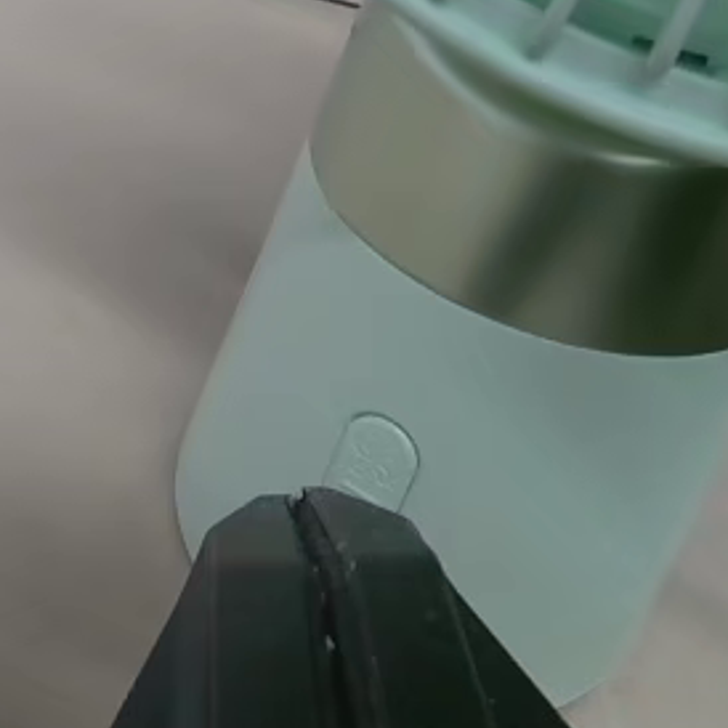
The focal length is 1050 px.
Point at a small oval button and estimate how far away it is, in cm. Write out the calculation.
Position in the image: (370, 458)
Edges: (338, 443), (413, 476)
Size in pixels = √((413 - 338)² + (476 - 443)²) = 82 px
Real size ≈ 1.1 cm
Distance = focal length × real size / size in pixels = 1050 × 1.1 / 82 = 14.1 cm
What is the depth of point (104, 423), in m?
0.17
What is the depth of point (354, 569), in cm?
7.3
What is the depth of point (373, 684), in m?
0.06
